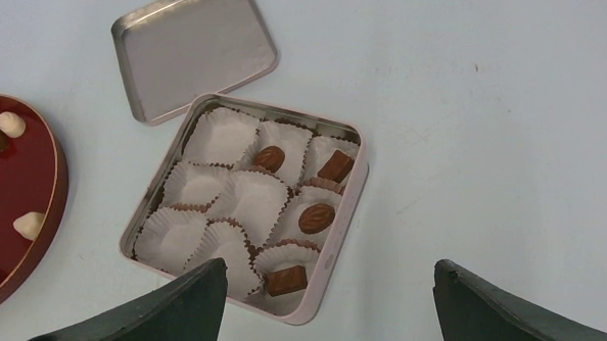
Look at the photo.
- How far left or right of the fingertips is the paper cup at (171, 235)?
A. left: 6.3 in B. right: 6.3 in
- A.
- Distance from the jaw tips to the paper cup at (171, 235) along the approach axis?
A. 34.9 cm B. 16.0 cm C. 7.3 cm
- B.
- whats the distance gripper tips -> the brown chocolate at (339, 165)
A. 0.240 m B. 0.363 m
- A.
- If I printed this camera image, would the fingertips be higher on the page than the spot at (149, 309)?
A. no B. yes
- B.
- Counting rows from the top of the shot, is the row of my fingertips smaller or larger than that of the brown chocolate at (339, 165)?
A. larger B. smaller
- A.
